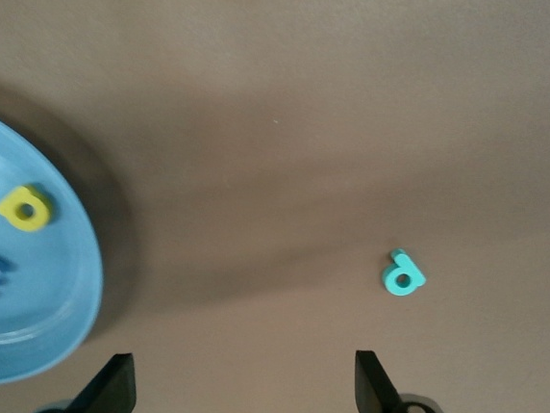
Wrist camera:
The spot at 298,407 vs the spot at 160,309, which is nearer the lens?
=> spot at 160,309
So how far away from us is the spot at 317,124 in this picture? Measure in meters. Just the number.
=> 0.217
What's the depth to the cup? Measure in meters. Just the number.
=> not in the image
How much further from the lens than the smooth blue plate at 65,300 is the spot at 448,372? Measure in meters. Just the number.
=> 0.048
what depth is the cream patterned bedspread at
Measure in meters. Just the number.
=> cream patterned bedspread not visible
